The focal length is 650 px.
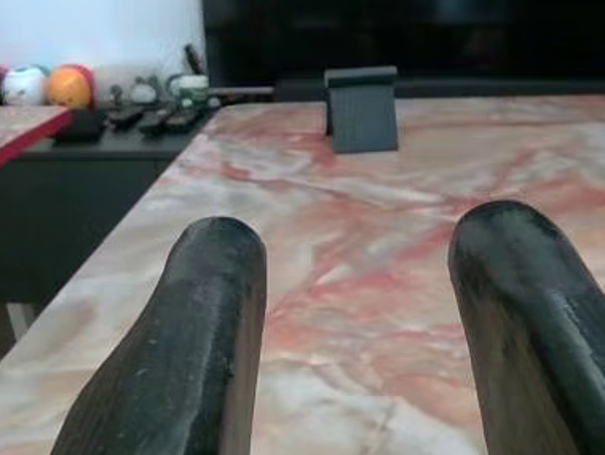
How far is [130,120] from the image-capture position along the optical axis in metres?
1.43

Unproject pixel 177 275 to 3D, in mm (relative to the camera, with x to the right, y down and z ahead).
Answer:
(-16, 6, 84)

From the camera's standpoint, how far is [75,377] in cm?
32.4

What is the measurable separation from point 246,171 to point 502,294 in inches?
21.07

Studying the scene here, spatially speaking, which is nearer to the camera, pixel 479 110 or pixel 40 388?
pixel 40 388

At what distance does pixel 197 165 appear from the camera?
0.64 metres

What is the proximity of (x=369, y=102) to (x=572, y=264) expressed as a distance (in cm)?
58.8

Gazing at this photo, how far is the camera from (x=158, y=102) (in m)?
1.55

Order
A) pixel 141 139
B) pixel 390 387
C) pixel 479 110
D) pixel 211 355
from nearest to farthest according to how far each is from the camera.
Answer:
pixel 211 355, pixel 390 387, pixel 479 110, pixel 141 139

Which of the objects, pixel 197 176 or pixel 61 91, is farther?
pixel 61 91

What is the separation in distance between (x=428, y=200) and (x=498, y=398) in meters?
0.44

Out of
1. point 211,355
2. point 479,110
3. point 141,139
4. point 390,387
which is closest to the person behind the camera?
point 211,355

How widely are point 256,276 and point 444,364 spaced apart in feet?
0.79

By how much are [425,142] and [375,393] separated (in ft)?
1.35

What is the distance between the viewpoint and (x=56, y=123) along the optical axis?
899 millimetres

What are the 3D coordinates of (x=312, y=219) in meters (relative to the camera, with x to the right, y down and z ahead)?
(0.008, -0.006, 0.490)

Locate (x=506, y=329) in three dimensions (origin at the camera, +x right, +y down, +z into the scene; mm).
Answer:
(25, 13, 79)

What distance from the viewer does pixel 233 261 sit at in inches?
3.54

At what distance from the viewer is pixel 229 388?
6.5 centimetres

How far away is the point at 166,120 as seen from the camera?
54.42 inches

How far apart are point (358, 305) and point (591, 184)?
0.27 m

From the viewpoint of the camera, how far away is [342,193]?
0.54 meters

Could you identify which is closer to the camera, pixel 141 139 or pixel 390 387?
pixel 390 387
